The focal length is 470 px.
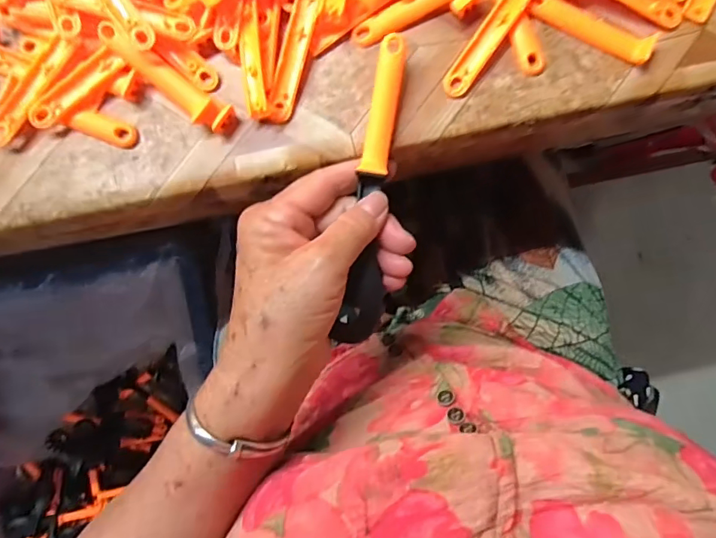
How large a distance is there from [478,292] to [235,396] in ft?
0.825

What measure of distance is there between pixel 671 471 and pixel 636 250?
92.9 centimetres

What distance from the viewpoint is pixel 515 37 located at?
26.3 centimetres

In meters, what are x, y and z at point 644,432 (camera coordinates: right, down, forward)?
(0.147, 0.083, 0.244)

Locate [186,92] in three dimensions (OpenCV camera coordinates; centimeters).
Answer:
(-9.9, -10.3, 26.8)

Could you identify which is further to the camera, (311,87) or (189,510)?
(311,87)

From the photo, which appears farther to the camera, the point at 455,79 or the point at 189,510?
the point at 455,79

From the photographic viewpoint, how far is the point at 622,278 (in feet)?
3.412

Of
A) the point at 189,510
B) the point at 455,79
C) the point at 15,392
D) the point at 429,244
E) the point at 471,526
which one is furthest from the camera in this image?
the point at 15,392

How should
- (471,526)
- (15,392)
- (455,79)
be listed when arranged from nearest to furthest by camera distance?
(471,526)
(455,79)
(15,392)

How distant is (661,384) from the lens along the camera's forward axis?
1.019 meters

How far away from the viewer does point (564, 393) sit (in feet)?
1.020

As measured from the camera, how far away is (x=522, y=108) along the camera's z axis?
0.264 m

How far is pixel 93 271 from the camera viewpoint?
54.7cm

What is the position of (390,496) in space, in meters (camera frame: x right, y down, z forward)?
(0.014, 0.098, 0.211)

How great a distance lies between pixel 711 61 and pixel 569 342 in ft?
0.746

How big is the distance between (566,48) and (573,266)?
0.203 metres

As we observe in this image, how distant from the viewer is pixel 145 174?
0.895ft

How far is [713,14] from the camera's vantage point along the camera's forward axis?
0.855 ft

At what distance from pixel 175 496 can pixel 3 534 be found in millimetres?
924

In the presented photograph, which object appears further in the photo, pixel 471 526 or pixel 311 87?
pixel 311 87

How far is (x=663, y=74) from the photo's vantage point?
261 mm

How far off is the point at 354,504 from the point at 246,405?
6.6 cm
